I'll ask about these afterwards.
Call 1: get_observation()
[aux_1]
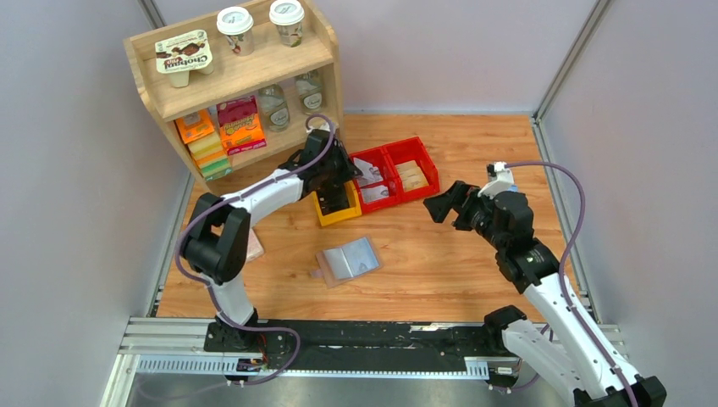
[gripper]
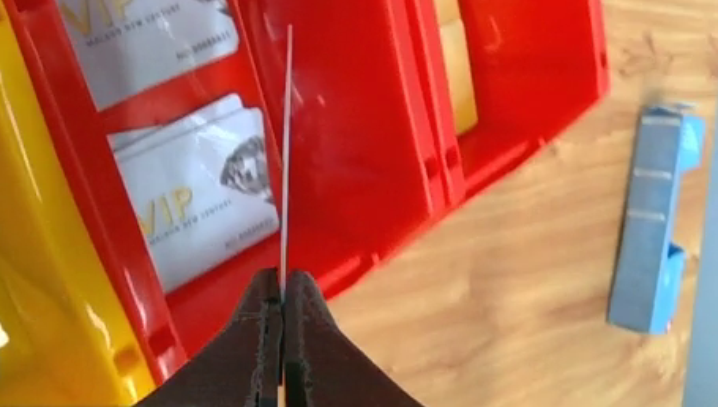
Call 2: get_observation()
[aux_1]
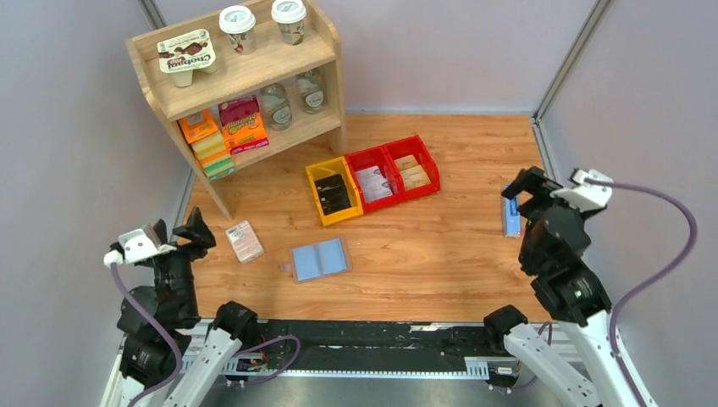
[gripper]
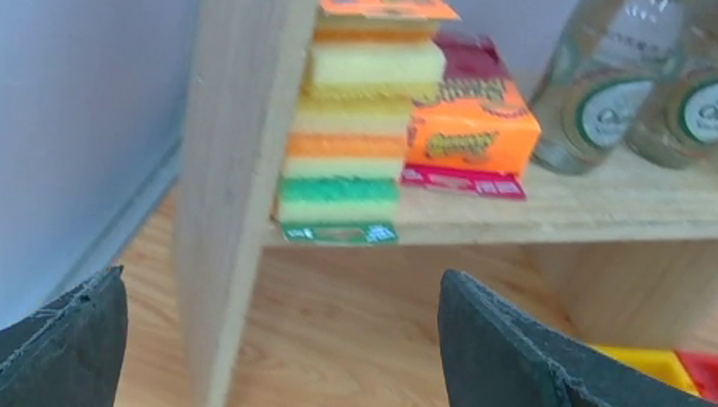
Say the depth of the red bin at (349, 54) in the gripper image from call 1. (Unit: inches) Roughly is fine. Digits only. 9
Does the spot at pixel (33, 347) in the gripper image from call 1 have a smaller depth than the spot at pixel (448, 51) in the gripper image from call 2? Yes.
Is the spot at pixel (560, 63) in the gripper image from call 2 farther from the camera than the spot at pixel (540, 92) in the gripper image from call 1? Yes.
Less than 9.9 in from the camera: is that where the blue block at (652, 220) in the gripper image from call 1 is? No.
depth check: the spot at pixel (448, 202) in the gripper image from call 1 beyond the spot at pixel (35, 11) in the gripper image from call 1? Yes.
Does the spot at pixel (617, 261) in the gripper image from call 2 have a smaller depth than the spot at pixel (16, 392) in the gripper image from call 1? No.
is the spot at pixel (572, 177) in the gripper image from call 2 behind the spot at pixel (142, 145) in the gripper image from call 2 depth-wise No.
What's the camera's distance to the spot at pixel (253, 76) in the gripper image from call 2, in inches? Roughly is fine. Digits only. 13
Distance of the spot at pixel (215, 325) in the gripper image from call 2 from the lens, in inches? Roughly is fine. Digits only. 17
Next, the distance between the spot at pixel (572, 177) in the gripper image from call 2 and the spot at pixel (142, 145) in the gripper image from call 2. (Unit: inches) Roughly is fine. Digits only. 17
